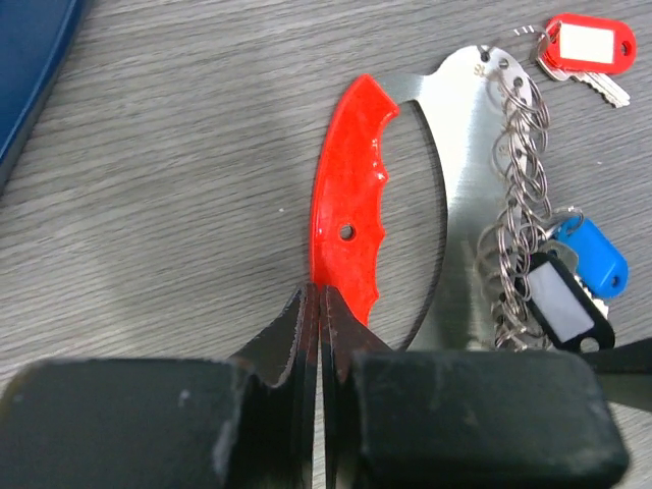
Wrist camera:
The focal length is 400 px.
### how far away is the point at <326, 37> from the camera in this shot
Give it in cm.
14.8 cm

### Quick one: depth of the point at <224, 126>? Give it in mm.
144 mm

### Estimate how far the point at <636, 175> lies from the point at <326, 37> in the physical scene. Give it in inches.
6.1 in

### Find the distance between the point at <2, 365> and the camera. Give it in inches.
5.4 in

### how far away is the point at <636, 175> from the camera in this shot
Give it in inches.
7.2 in

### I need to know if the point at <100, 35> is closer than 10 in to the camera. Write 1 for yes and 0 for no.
1

